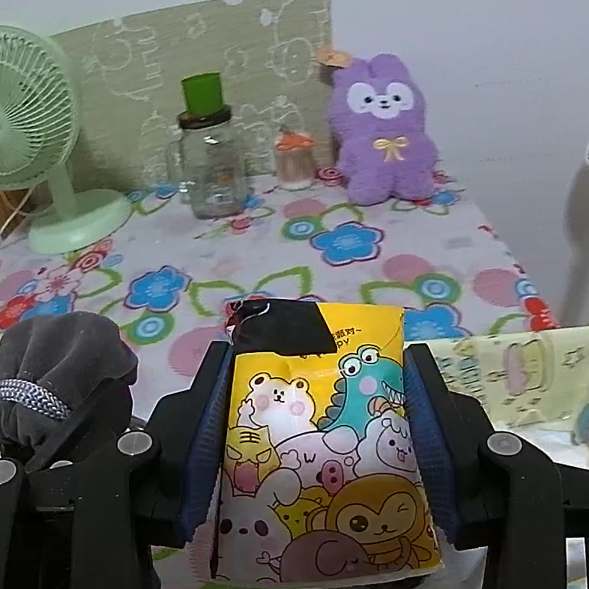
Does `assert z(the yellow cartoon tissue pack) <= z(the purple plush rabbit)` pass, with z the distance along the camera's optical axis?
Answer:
Yes
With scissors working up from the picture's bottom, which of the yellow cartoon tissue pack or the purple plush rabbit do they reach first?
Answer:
The yellow cartoon tissue pack
